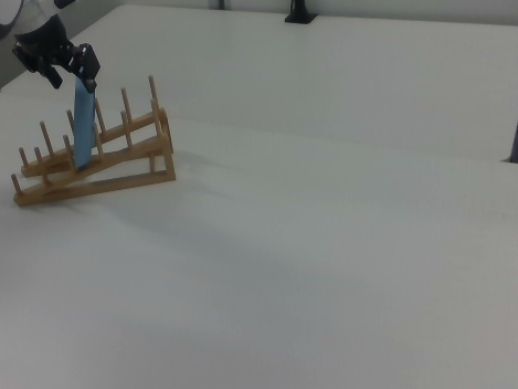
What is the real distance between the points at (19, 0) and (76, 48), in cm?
16.8
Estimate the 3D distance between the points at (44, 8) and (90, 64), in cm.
12.8
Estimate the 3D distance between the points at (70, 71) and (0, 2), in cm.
23.4
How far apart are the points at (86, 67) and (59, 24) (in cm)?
8.2
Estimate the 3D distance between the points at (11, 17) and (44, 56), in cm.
19.2
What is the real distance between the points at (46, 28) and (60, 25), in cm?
3.2
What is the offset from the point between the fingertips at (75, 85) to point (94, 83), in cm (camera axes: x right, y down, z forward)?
3.7, -0.1, -2.8
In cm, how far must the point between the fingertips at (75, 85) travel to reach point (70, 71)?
7.2
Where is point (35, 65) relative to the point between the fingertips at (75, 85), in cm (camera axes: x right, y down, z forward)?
-6.3, -3.1, -2.4
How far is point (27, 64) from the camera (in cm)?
113.8
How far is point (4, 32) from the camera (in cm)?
90.8
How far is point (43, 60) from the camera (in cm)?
109.4
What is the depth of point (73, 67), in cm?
109.9
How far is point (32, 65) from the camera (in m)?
1.14
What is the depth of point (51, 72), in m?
1.16
